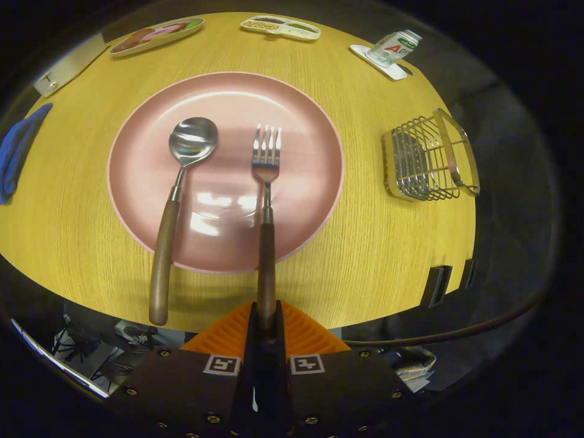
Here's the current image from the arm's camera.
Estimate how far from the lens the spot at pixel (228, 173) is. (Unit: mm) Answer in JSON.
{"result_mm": 159}
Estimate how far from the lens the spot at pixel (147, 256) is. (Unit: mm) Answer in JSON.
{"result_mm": 136}
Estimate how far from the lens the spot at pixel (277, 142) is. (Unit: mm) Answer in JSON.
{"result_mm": 171}
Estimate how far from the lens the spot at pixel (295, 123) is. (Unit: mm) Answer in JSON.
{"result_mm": 175}
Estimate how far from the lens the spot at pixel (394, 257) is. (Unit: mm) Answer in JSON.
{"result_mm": 221}
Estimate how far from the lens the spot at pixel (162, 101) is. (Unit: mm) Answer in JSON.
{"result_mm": 120}
